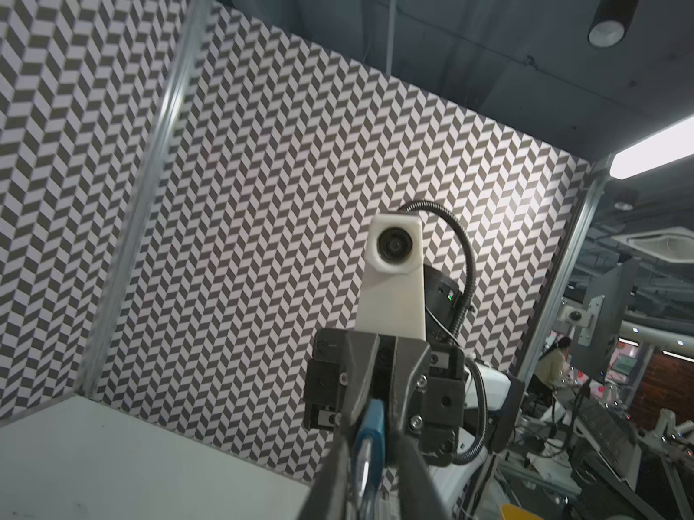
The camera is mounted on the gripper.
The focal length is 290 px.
quick check: pixel (300, 285) or pixel (504, 392) closer to cam? Format: JSON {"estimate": "pixel (504, 392)"}
Compute the depth of pixel (211, 170) in camera coordinates. Use inches. Format: JSON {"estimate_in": 29.5}
How far back from the lens is pixel (592, 195) (inches)? Format: JSON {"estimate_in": 26.0}
Q: distance between pixel (612, 423) and pixel (592, 195) (inches)? Format: JSON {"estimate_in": 20.5}
At what distance from the camera does pixel (509, 173) appear (inches)? Format: JSON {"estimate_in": 27.8}
Along the viewing direction, how far away is pixel (104, 310) (inches)? Format: JSON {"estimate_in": 28.6}
How much distance separates the camera from pixel (612, 423) (inches)? Format: JSON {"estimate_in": 24.8}
